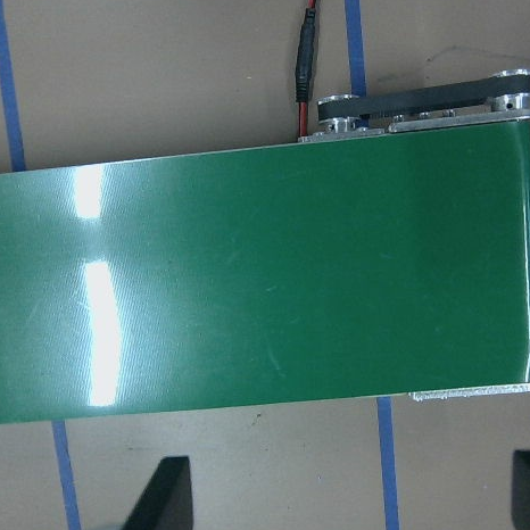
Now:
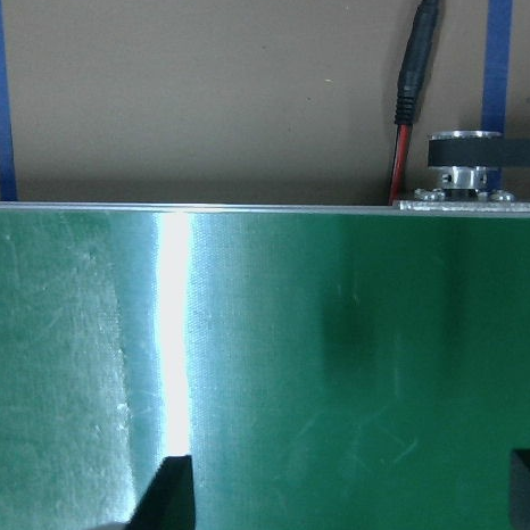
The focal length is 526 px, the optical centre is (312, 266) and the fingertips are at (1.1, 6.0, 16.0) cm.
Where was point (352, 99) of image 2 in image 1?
[266, 89]
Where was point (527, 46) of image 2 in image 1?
[373, 45]
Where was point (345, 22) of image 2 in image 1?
[256, 38]
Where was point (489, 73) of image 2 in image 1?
[353, 64]
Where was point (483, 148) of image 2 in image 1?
[351, 105]
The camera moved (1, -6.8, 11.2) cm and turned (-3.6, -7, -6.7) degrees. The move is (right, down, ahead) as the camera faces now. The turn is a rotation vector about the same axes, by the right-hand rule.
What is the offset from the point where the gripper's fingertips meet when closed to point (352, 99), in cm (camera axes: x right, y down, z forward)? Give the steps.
Match in image 1: (266, 89)
Lens distortion: small
With the camera's turn undone = (266, 89) rotated by (3.6, 7, 6.7) degrees = (353, 51)
Disparity in y = 51 - 99 = -48 px
Pixels from centre = 51 - 266 = -215 px
Depth = (focal length * move down - pixels from centre * move ahead) / disparity = (526 * (-6.8) - (-215) * 11.2) / (-48) = (-3576.8 - (-2408)) / (-48) = -1168.8 / (-48) = 24.3 cm
Right of the camera = (x - centre x) * depth / focal length = (352 - 312) * 24.3 / 526 = 1.8 cm
Down from the camera = (y - centre y) * depth / focal length = (99 - 266) * 24.3 / 526 = -7.7 cm
From the fingertips = (right, down, depth) - fingertips = (1.8, -7.7, 24.3) - (1.1, 6.0, 16.0) = (0.7, -13.7, 8.3) cm
If I closed now, would that point be between the fingertips? no
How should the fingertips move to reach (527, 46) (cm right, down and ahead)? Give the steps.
Match in image 1: (373, 45)
Lens distortion: small
With the camera's turn undone = (373, 45) rotated by (3.6, 7, 6.7) degrees = (471, 12)
Disparity in x = 471 - 527 = -56 px
Pixels from centre = 471 - 312 = 159 px
Depth = (focal length * move right - pixels from centre * move ahead) / disparity = (526 * 1 - 159 * 11.2) / (-56) = (526 - 1780.8) / (-56) = -1254.8 / (-56) = 22.4 cm
Right of the camera = (x - centre x) * depth / focal length = (527 - 312) * 22.4 / 526 = 9.2 cm
Down from the camera = (y - centre y) * depth / focal length = (46 - 266) * 22.4 / 526 = -9.4 cm
From the fingertips = (right, down, depth) - fingertips = (9.2, -9.4, 22.4) - (1.1, 6.0, 16.0) = (8.1, -15.4, 6.4) cm
If I closed now, would that point be between the fingertips? no
